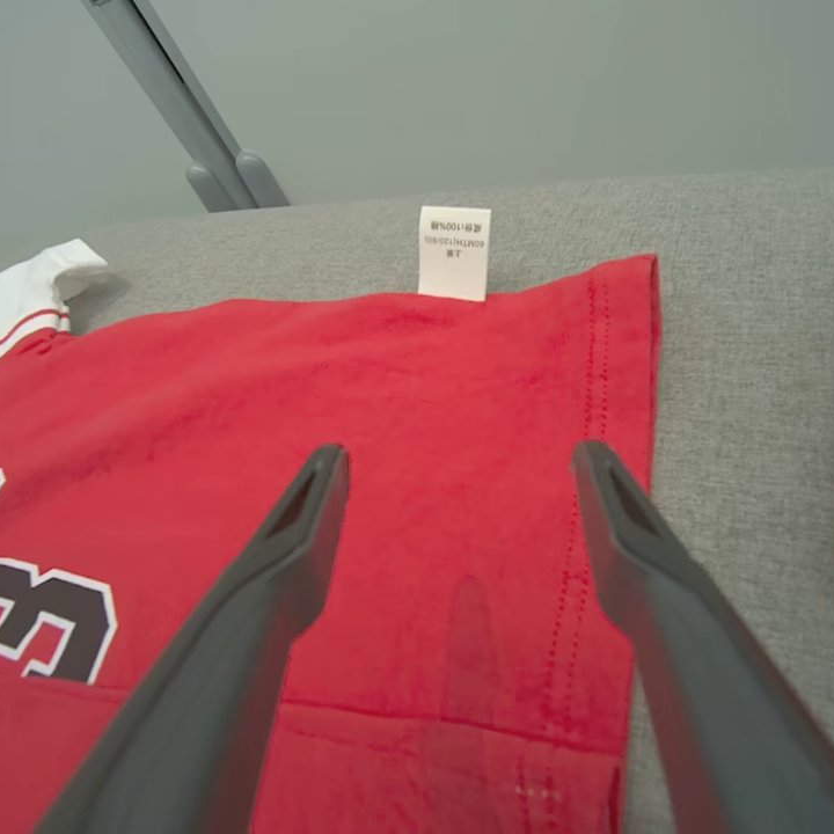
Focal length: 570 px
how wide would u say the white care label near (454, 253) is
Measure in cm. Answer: approximately 2.3 cm
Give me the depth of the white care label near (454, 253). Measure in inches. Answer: approximately 7.6 in
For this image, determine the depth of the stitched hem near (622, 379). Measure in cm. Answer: approximately 15.7 cm
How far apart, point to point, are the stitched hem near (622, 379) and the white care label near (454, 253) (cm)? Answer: approximately 7.3 cm
